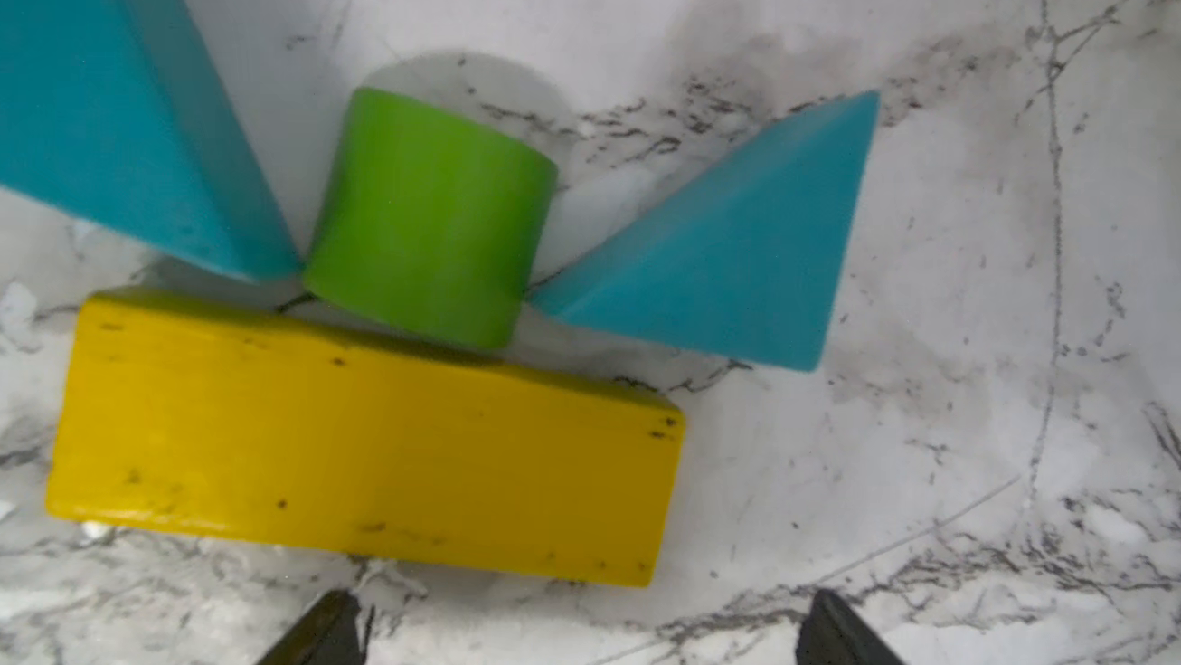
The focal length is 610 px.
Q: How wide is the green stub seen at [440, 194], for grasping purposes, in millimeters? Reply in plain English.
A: Width-wise, the green stub seen at [440, 194] comes in at 32 millimeters.
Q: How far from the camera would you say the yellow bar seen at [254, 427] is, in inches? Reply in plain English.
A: The camera sees the yellow bar seen at [254, 427] at a depth of 3.3 inches.
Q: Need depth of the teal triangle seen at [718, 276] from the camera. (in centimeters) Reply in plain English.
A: The z-distance from the camera to the teal triangle seen at [718, 276] is 8.5 centimeters.
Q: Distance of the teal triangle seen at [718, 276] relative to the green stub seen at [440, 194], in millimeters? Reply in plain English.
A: The green stub seen at [440, 194] and the teal triangle seen at [718, 276] sit about 41 millimeters from each other.
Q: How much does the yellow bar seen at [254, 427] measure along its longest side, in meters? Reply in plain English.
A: Measured end to end, the yellow bar seen at [254, 427] is approximately 0.086 meters.
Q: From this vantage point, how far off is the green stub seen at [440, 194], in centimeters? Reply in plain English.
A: The depth of the green stub seen at [440, 194] is 8.8 centimeters.
